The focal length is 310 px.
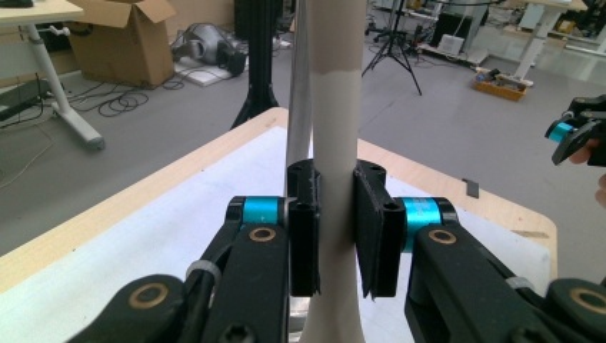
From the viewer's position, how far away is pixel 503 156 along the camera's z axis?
1.84 m

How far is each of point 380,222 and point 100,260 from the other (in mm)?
401

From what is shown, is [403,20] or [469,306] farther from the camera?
[403,20]

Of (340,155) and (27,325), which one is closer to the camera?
(340,155)

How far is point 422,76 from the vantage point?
2782mm

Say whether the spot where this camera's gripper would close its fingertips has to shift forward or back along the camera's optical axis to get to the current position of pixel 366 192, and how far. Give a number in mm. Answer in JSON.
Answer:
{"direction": "back", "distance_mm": 30}

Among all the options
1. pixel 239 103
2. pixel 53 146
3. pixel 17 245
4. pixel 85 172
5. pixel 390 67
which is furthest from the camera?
pixel 390 67

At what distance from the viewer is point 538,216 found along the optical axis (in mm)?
526

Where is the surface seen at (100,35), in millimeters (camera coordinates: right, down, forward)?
(-1256, -846, 1907)

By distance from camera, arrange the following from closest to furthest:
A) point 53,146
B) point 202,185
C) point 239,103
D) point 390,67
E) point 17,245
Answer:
point 202,185 → point 17,245 → point 53,146 → point 239,103 → point 390,67

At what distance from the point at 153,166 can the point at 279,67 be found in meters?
1.52

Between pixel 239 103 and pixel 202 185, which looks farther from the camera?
pixel 239 103

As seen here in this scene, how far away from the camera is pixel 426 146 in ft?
6.06

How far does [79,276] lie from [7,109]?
6.363 ft

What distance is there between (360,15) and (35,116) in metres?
2.24

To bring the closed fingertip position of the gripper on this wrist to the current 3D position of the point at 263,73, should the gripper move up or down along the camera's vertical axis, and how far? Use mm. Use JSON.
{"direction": "up", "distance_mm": 454}

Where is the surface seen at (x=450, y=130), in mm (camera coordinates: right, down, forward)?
(971, -268, 2034)

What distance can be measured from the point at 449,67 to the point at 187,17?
2498mm

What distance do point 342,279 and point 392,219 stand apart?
33 millimetres

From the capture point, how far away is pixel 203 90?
214.3 cm

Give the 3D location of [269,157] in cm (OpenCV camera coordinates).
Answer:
(-6.0, -2.4, 55.3)

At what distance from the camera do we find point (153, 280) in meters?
0.06

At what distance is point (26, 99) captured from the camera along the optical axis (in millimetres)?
1754

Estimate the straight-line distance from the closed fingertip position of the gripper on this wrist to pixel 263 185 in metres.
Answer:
0.39

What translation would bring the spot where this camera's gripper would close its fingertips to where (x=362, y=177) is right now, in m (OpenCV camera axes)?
(0.008, -0.006, -0.023)

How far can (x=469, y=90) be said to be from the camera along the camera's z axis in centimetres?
262.0

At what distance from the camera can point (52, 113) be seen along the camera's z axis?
5.724ft
